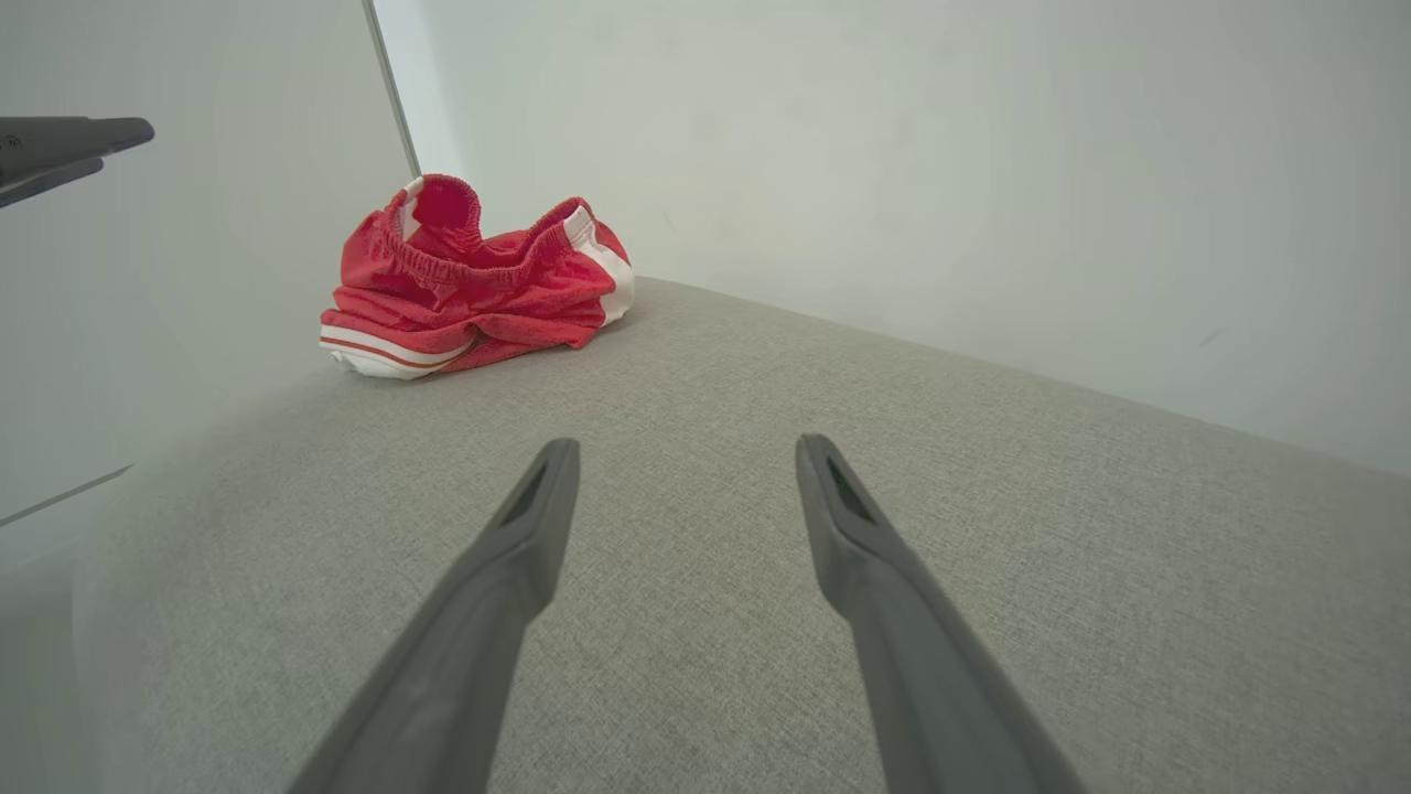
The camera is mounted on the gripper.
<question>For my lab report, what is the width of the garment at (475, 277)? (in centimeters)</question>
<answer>13.0 cm.</answer>
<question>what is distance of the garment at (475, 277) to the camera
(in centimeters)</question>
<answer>35.2 cm.</answer>
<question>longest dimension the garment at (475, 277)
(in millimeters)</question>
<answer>216 mm.</answer>
